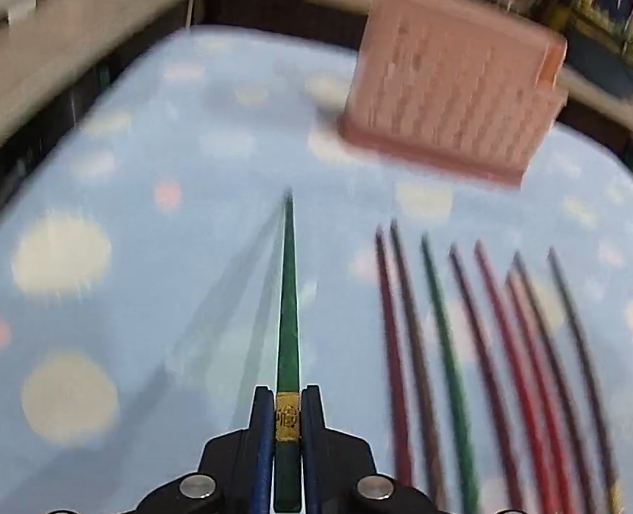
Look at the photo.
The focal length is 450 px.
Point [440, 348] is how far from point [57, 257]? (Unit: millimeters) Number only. 229
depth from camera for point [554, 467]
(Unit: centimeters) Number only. 21.2
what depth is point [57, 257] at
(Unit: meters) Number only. 0.231
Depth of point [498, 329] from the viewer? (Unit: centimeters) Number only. 27.3
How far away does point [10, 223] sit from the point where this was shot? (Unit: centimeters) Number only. 23.7
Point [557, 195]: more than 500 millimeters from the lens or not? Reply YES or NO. NO
